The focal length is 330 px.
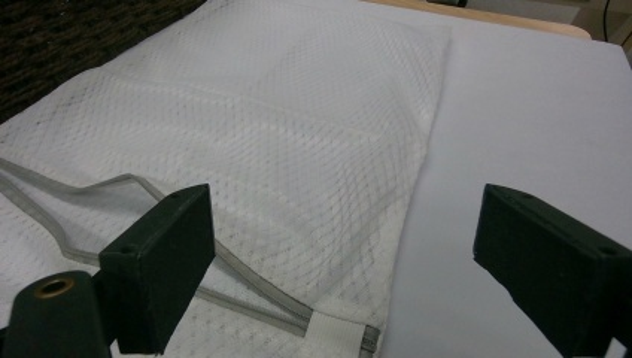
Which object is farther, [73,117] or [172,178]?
[73,117]

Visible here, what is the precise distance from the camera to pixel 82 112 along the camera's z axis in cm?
24.4

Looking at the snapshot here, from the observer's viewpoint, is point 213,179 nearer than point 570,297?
No

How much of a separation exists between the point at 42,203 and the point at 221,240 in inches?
4.55

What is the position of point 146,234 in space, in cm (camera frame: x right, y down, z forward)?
(-3.6, 1.2, 6.8)

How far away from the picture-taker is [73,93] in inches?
10.10

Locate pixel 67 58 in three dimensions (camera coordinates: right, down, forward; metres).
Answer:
(-0.204, -0.099, 0.265)

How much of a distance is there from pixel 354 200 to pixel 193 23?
282mm

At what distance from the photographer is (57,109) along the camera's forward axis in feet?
0.803

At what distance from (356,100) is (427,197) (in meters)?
0.101

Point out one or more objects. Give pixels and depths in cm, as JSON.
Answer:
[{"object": "bag", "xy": [283, 118], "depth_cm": 24.0}]

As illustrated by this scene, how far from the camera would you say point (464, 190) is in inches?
7.87

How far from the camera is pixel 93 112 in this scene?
0.244m

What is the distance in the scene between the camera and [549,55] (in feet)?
1.014

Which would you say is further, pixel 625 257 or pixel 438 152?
pixel 438 152

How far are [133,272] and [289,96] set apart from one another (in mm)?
216

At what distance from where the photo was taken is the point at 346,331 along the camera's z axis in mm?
142

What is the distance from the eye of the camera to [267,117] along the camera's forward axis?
0.793 ft
